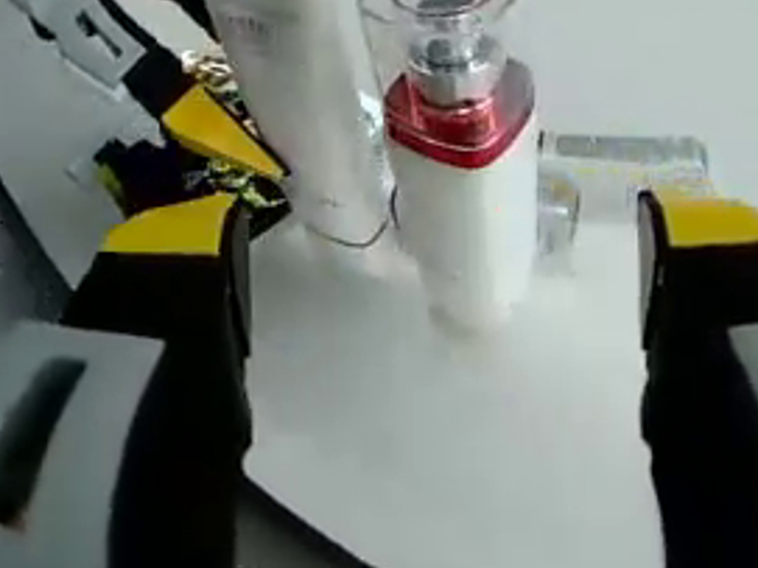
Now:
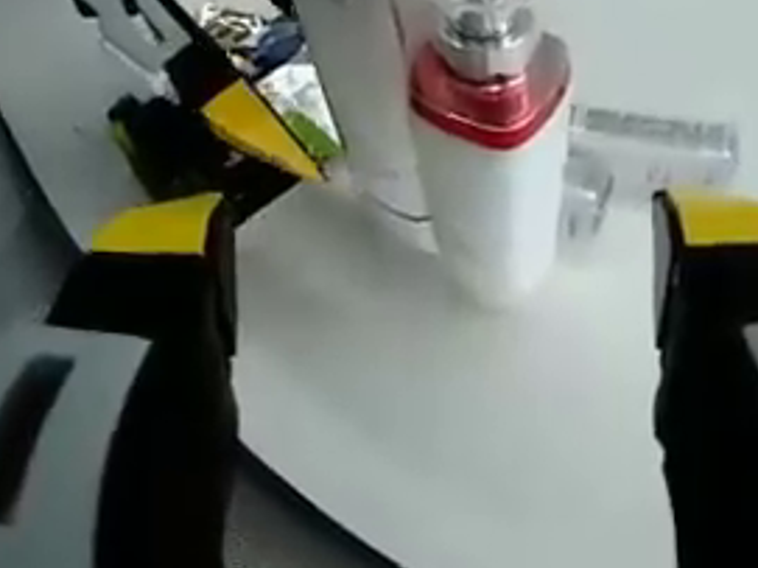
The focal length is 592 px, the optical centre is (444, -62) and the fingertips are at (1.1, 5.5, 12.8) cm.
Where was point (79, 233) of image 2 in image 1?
[69, 270]
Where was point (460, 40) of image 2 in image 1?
[428, 67]
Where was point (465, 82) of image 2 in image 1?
[434, 107]
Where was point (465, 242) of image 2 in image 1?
[440, 260]
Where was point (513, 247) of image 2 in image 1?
[489, 264]
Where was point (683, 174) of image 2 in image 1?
[659, 184]
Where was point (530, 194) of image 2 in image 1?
[502, 211]
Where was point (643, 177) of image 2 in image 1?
[618, 188]
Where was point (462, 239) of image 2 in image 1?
[437, 258]
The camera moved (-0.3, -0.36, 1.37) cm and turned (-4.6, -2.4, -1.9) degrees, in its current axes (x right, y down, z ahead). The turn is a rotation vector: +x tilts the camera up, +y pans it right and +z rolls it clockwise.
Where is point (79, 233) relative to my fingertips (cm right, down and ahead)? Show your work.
Same point in image 1: (69, 270)
Lens distortion: too large to triangulate
Depth: about 23.7 cm
Right of the camera: about -19.1 cm
Down from the camera: about 15.5 cm
Offset = (right, down, depth) - fingertips = (-19.1, 15.5, 23.7) - (1.1, 5.5, 12.8) = (-20.2, 10.0, 10.9) cm
Between the fingers? no
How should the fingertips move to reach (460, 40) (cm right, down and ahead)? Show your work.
Same point in image 1: (428, 67)
Lens distortion: small
Corrected for the turn = (428, 67) rotated by (4.6, 2.4, 1.9) degrees = (449, 18)
Disparity in y = 18 - 40 = -22 px
Pixels from centre = 18 - (-62) = 80 px
Depth = (focal length * move down - pixels from centre * move ahead) / disparity = (592 * (-0.36) - 80 * 1.37) / (-22) = (-213.12 - 109.6) / (-22) = -322.72 / (-22) = 14.7 cm
Right of the camera = (x - centre x) * depth / focal length = (460 - 444) * 14.7 / 592 = 0.4 cm
Down from the camera = (y - centre y) * depth / focal length = (40 - (-62)) * 14.7 / 592 = 2.5 cm
Offset = (right, down, depth) - fingertips = (0.4, 2.5, 14.7) - (1.1, 5.5, 12.8) = (-0.7, -3.0, 1.9) cm
Between the fingers? no
